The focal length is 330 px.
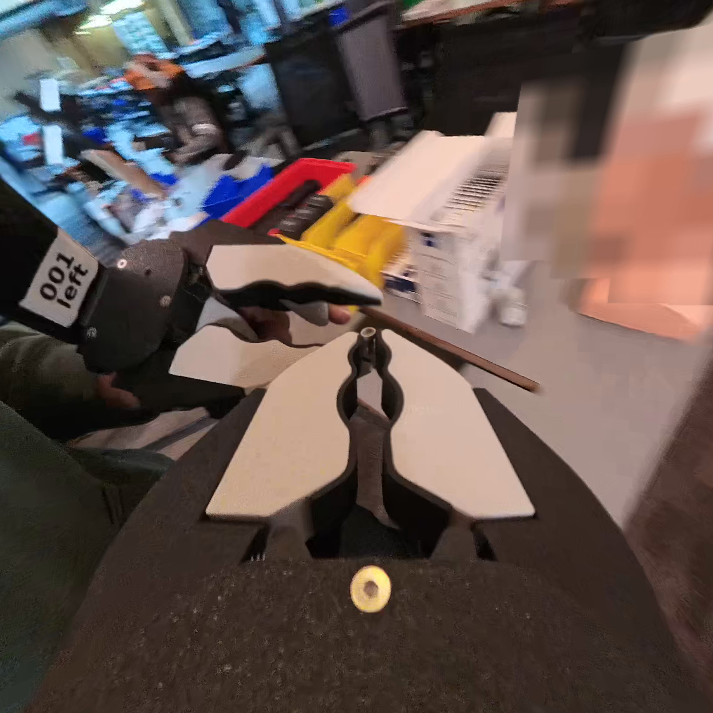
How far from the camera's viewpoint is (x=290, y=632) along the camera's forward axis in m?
0.046

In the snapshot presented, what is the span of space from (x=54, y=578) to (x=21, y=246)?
19.1 centimetres

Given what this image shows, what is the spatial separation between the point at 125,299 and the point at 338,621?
0.180m

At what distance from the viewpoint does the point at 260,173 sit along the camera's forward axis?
1.381 metres

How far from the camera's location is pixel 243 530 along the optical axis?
0.205ft

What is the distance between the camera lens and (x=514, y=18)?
3.396 ft

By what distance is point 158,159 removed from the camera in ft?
7.692

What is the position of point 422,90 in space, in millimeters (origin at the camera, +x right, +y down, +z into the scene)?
(617, -2435, 3005)

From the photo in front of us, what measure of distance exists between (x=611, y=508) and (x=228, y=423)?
47.4 cm

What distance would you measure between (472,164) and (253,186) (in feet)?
3.462

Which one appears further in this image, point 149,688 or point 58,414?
point 58,414

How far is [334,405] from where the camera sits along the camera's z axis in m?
0.090

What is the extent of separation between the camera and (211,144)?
2205mm

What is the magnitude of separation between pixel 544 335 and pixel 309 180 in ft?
2.980

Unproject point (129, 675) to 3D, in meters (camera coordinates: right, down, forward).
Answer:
(-0.028, 0.040, 0.043)

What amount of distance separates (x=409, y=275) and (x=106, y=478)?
555 mm

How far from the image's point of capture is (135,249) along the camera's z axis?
0.181 meters

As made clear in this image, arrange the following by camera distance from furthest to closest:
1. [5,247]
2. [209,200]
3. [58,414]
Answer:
[209,200] > [58,414] > [5,247]

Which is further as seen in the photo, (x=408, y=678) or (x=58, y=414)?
(x=58, y=414)

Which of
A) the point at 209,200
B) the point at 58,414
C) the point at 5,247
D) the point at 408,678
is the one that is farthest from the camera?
the point at 209,200

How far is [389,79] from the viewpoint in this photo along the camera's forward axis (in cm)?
120.9

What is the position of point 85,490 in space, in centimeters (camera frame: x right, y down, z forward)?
(-19.5, 9.7, 25.1)

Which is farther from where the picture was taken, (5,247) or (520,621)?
(5,247)
